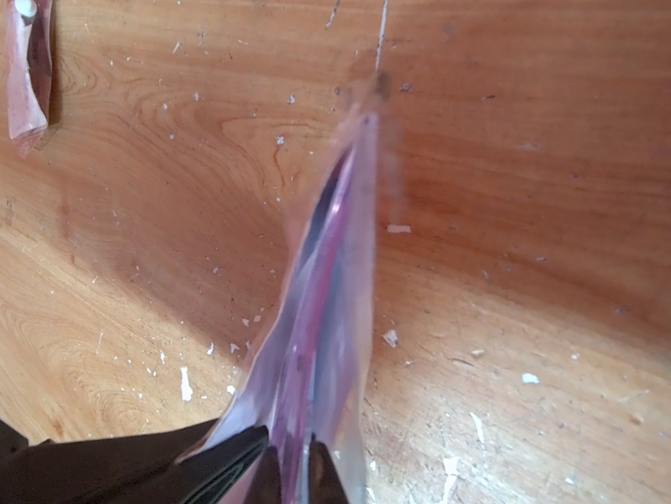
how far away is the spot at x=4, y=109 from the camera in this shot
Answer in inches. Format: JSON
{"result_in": 12.2}
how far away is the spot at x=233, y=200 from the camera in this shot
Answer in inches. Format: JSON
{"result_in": 7.7}
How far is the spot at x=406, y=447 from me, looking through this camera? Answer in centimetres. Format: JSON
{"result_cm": 16.2}
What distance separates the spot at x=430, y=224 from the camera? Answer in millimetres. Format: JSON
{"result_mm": 153}
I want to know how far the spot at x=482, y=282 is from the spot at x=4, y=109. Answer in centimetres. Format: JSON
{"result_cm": 41.7}
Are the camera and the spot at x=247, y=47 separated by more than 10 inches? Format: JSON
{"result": false}
